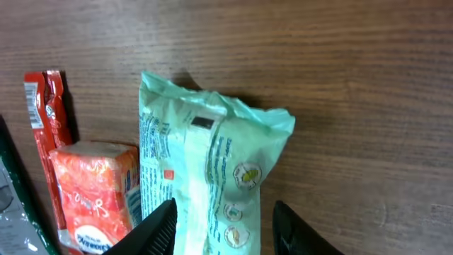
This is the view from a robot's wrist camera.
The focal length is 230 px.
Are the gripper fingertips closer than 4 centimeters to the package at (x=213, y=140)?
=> Yes.
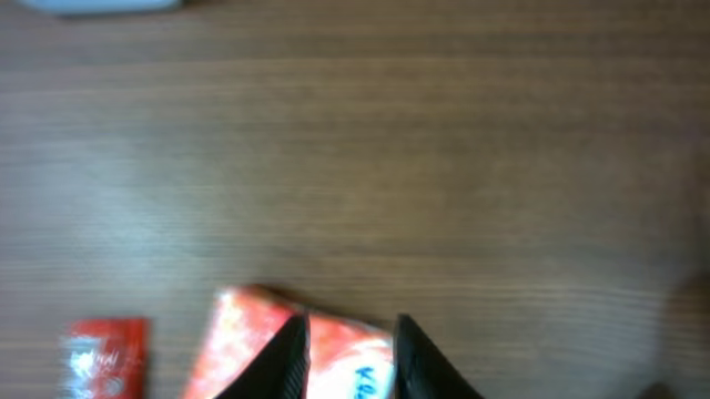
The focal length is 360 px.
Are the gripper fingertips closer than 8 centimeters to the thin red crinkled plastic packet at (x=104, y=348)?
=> No.
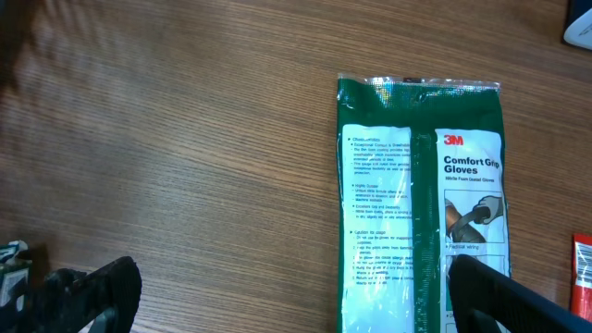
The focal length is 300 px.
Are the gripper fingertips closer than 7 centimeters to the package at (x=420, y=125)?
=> No.
